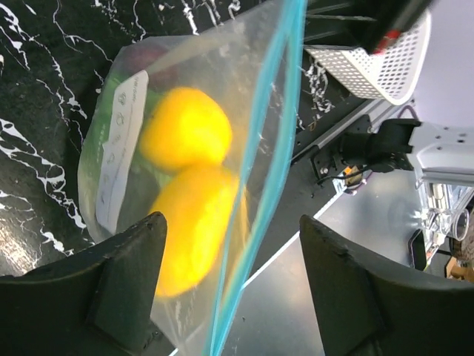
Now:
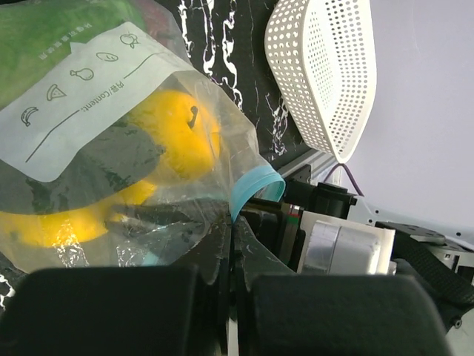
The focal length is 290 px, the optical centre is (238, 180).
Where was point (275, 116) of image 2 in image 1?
[309, 75]
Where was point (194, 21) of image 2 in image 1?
[200, 17]
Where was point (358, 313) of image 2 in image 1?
on the gripper
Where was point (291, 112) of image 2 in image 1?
[326, 66]
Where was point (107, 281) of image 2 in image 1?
on the gripper
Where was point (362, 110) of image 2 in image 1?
[417, 37]
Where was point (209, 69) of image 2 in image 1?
[226, 52]
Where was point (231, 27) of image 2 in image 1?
[237, 8]
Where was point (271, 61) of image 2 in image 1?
hidden
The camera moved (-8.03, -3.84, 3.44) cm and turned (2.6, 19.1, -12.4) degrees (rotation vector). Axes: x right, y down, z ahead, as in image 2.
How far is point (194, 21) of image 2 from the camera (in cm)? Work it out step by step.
Match in image 1: (200, 17)
Lens distortion: small
Without the rotation = (200, 17) rotated by (-2.6, -19.1, 12.4) degrees = (135, 6)
Parallax in x = 135 - 194 = -59 px
Pixels from centre = 135 - 238 = -103 px
Depth = (focal length × move right - pixels from centre × move ahead) / parallax = (290 × (-8.03) - (-103) × 3.44) / (-59) = (-2328.7 - (-354.32)) / (-59) = -1974.38 / (-59) = 33.5 cm
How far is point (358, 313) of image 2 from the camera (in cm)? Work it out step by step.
Match in image 1: it moves with the camera, so can't triangulate
Depth ≈ 3.1 cm
